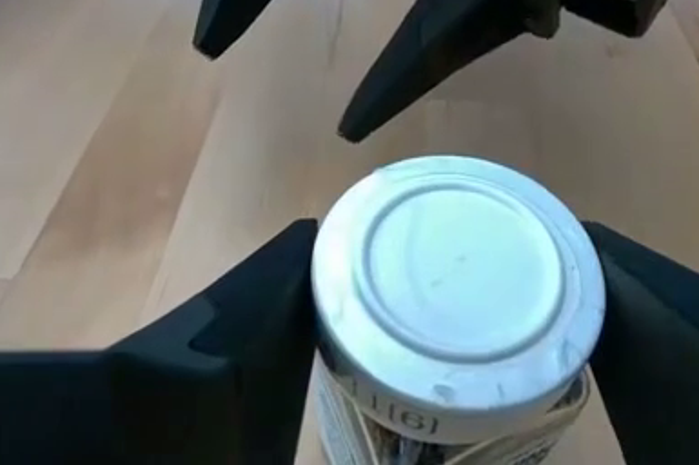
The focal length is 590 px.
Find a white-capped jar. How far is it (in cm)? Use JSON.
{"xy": [458, 287], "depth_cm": 8.4}
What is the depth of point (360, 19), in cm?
31.8
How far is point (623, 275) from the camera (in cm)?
8.4
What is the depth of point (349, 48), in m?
0.300
